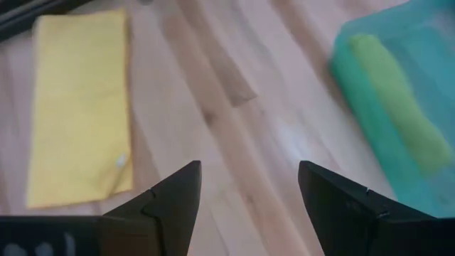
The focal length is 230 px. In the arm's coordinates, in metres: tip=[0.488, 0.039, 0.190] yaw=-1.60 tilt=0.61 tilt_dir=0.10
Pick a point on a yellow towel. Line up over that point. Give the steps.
Yellow towel: at (81, 125)
Where the gripper would land: (249, 180)
Gap right in the image ≈ -0.248 m
Gap up in the image ≈ 0.079 m
Image right, in the arm's axes = (cos(yaw), sin(yaw)) = (cos(-1.60), sin(-1.60)) = (-0.029, -1.000)
Image up, in the arm's axes = (-sin(yaw), cos(yaw)) = (1.000, -0.029)
Move = gap right * image right + gap up * image up = -0.248 * (-0.029, -1.000) + 0.079 * (1.000, -0.029) = (0.086, 0.246) m
Goal = tip + move = (0.488, 0.039) + (0.086, 0.246) = (0.574, 0.285) m
Length of the move = sqrt(0.086^2 + 0.246^2) = 0.261 m
Lined up already (within 0.02 m)? 0.261 >= 0.02, so no
